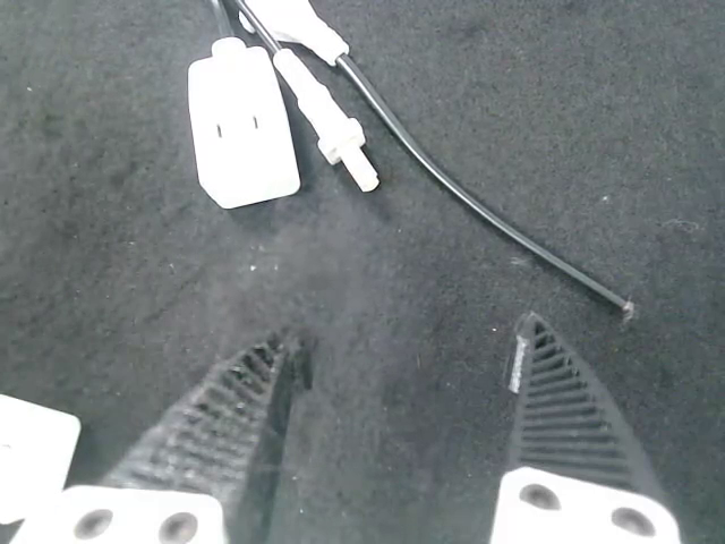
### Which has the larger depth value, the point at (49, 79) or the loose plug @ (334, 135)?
The point at (49, 79)

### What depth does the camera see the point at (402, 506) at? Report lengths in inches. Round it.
~6 in

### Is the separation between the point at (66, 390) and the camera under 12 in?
Yes

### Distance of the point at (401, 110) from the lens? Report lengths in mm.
~184 mm

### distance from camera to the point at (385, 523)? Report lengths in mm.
~159 mm

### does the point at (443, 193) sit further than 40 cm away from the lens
No

